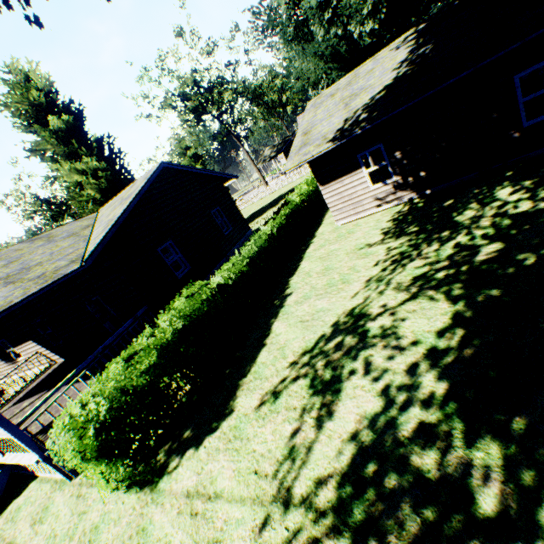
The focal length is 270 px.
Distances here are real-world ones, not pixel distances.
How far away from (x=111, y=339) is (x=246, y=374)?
200 inches

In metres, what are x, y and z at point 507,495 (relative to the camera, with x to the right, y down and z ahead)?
(2.57, 2.44, 2.96)

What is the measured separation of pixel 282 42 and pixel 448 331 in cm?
2663

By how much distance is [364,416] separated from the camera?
15.0 feet

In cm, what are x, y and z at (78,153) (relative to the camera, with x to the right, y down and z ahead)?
(-1602, -982, 2253)

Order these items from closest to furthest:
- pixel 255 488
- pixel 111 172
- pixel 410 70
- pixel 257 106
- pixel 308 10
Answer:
pixel 255 488 → pixel 410 70 → pixel 308 10 → pixel 111 172 → pixel 257 106

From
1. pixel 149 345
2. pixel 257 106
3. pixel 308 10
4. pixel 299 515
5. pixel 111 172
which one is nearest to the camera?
pixel 299 515

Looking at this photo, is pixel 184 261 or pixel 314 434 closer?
pixel 314 434

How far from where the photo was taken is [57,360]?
15.2 meters

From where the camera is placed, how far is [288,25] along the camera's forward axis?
2166cm

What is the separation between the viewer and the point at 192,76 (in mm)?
32375

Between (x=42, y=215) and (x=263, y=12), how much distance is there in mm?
45941

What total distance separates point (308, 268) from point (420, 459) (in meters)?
7.80

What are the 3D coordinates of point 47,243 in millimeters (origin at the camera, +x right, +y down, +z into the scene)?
(-9260, -1173, 11203)

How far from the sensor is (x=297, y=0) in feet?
71.1

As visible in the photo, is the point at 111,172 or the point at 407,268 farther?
the point at 111,172

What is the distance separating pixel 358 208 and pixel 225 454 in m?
10.8

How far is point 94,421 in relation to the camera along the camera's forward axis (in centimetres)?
516

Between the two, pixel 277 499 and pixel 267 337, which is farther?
pixel 267 337

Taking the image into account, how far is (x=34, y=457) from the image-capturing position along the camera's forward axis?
22.7 feet

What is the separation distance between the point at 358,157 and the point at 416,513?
11.3m

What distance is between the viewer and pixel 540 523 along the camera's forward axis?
106 inches

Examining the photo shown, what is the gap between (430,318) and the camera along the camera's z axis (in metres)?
5.59
